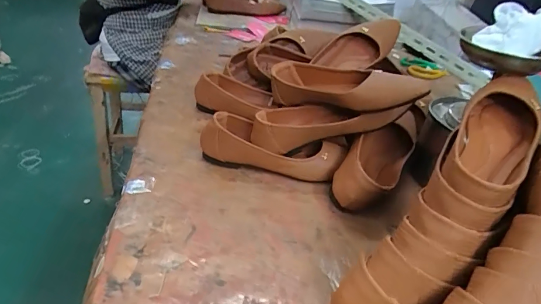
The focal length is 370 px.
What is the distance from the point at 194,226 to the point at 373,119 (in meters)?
0.281

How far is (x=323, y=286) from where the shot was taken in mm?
414

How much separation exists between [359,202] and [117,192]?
1264 millimetres

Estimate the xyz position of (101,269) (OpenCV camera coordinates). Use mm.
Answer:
(-181, 126, 400)

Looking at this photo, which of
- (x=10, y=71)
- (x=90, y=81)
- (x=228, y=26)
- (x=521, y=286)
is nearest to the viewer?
(x=521, y=286)

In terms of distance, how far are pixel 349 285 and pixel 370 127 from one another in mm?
253

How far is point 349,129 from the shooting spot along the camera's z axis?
54.4 centimetres

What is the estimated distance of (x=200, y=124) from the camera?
66.7 centimetres

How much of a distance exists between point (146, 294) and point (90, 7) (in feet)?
3.571

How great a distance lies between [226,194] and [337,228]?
16.0cm

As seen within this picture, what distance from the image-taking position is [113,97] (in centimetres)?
156.8

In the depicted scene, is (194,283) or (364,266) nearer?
(364,266)

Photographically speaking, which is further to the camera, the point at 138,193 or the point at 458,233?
the point at 138,193

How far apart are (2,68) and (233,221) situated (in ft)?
8.303

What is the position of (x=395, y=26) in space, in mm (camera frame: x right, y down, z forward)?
(239, -240, 711)

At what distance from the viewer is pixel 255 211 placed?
1.649ft

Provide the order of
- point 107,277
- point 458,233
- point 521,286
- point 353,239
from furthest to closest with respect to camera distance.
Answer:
1. point 353,239
2. point 107,277
3. point 458,233
4. point 521,286

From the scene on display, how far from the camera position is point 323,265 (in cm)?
43.3

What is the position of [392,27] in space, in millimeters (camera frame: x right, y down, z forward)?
(228, -232, 695)

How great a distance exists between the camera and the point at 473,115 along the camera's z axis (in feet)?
1.453

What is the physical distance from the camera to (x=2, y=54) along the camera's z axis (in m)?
2.346

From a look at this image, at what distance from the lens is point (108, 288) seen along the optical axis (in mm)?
381
